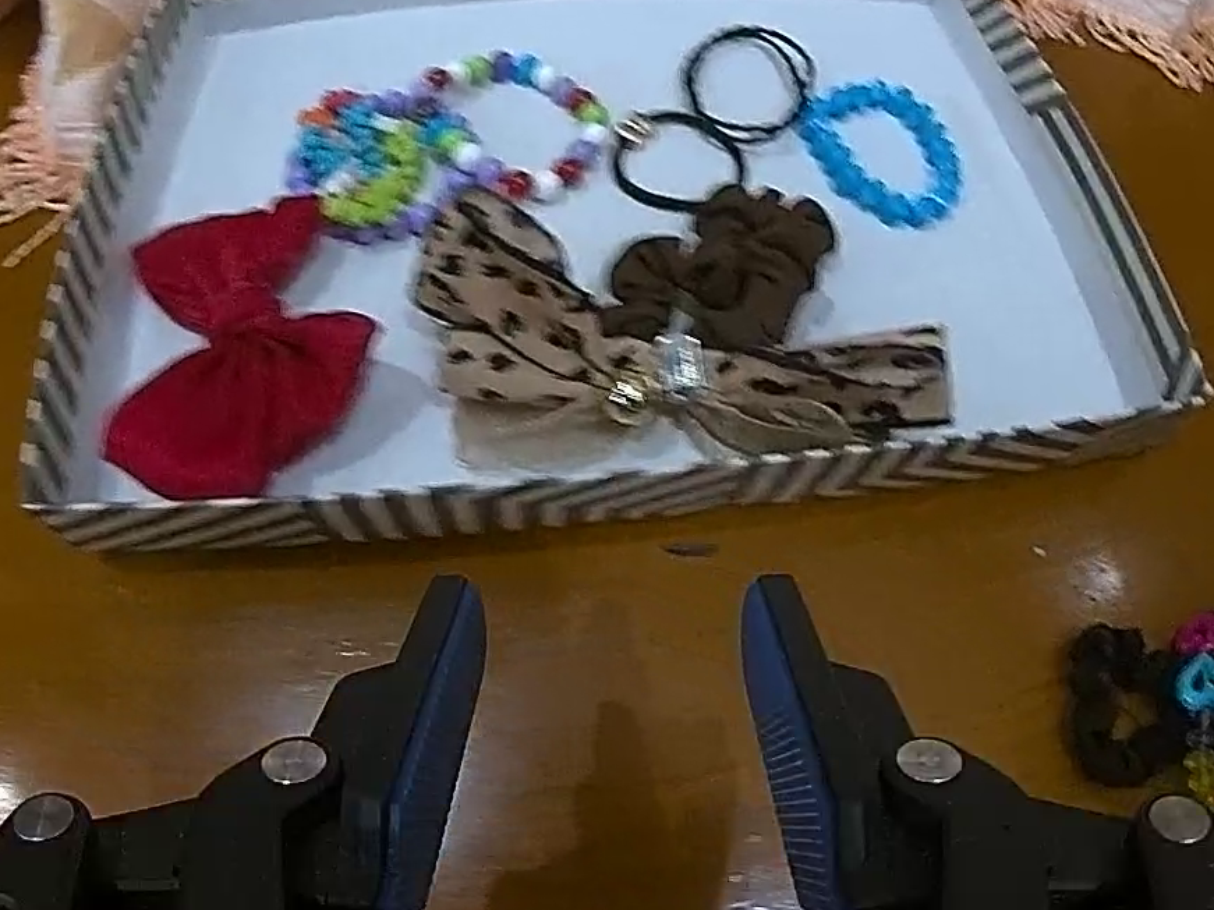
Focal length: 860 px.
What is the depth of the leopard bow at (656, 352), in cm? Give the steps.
Actual size ~ 13.0 cm
Edge pixels: (416, 279), (899, 426)
Apparent size = sqrt((899 - 416)**2 + (426 - 279)**2) = 505 px
Depth = focal length * actual size / apparent size = 860 * 13.0 / 505 = 22.1 cm
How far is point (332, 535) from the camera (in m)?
0.203
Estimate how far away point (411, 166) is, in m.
0.268
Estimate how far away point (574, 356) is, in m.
0.221
